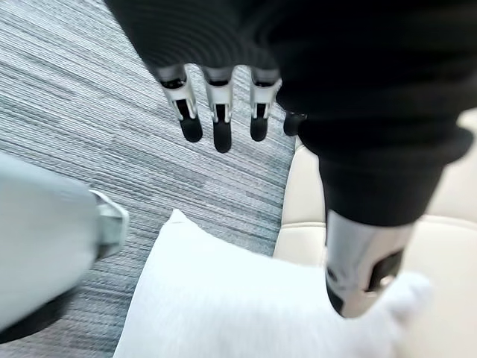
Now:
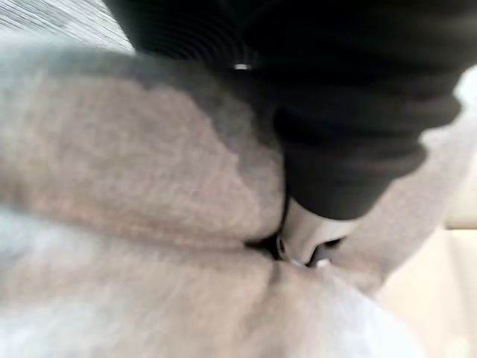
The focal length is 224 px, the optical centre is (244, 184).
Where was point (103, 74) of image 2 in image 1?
out of view
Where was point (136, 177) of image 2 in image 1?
out of view
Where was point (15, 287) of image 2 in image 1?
out of view
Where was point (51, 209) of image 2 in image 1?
out of view
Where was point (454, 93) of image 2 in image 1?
out of view
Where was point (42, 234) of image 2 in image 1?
out of view
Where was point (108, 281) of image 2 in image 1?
out of view
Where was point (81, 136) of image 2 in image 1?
out of view
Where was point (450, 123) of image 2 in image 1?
out of view
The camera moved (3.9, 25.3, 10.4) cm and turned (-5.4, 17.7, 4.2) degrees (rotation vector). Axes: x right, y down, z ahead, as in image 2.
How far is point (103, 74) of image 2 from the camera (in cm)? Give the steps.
Same point in image 1: out of view, so can't triangulate
Depth ≈ 6.6 cm
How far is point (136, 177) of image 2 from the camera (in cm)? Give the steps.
Same point in image 1: out of view, so can't triangulate
Depth ≈ 6.9 cm
